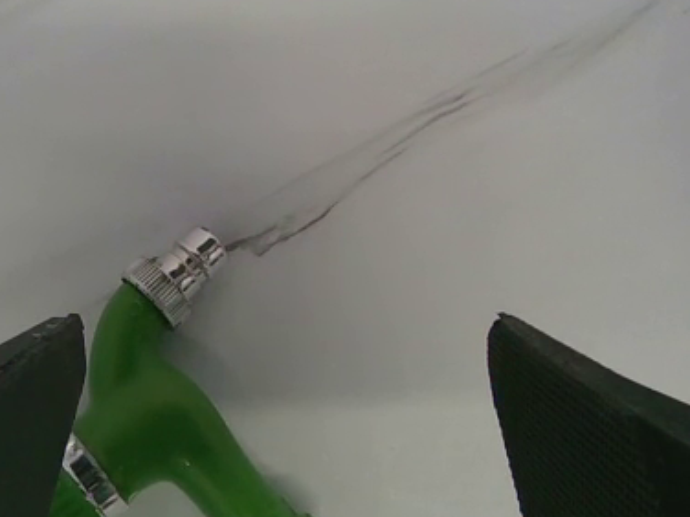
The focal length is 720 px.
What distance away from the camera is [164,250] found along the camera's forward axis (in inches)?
8.81

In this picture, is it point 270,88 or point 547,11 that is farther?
point 547,11

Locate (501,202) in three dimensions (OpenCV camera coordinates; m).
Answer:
(0.052, -0.019, 0.247)

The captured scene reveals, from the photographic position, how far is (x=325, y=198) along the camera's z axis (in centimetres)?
23.7

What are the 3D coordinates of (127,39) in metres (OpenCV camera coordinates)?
(-0.074, -0.075, 0.238)

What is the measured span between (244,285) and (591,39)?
156mm

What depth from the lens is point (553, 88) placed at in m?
0.260

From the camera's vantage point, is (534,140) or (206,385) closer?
(206,385)

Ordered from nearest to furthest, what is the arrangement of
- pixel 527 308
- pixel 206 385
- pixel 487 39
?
pixel 206 385, pixel 527 308, pixel 487 39

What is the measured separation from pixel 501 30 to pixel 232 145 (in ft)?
0.352

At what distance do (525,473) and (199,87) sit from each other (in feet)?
0.550

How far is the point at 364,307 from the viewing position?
0.231m

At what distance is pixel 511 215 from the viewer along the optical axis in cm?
24.7

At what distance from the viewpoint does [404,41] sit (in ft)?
0.835

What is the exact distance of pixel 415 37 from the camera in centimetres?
25.6

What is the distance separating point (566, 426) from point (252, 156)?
15.2cm

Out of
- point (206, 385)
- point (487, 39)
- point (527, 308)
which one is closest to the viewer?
point (206, 385)

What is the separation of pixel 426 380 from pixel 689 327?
9.1 centimetres

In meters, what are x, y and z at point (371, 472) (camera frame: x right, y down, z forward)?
(0.008, 0.064, 0.220)

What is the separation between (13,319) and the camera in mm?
211

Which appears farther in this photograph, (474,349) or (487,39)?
(487,39)

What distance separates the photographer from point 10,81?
0.749ft

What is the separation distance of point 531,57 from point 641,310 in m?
0.096
